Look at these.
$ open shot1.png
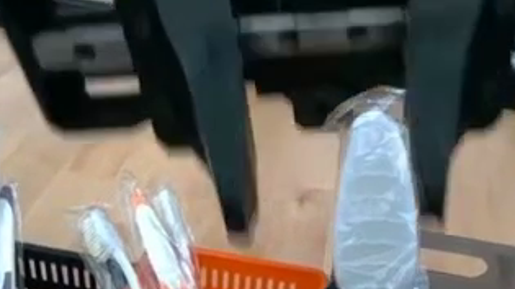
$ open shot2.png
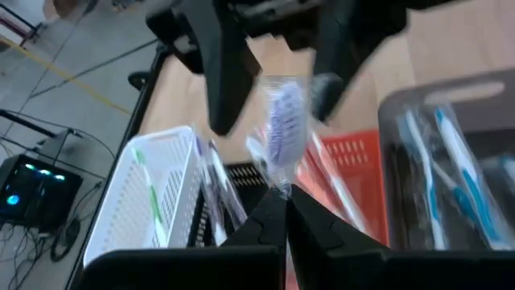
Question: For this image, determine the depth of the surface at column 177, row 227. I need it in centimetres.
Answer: Approx. 29.3 centimeters.

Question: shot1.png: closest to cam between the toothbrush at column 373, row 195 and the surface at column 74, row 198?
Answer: The toothbrush at column 373, row 195.

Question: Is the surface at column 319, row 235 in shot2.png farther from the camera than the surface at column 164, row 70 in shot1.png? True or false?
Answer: False.

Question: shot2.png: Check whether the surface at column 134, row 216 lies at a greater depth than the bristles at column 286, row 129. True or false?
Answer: True.

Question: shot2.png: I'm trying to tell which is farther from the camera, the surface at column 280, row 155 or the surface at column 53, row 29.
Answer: The surface at column 53, row 29.

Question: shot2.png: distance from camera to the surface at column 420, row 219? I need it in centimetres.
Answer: Approx. 24.2 centimeters.

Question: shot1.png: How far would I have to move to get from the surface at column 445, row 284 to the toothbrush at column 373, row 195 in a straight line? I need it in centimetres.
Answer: Approx. 26.0 centimeters.

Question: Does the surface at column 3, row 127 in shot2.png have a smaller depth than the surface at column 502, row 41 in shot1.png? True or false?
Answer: False.

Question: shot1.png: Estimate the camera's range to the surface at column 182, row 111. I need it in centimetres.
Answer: Approx. 15.2 centimeters.

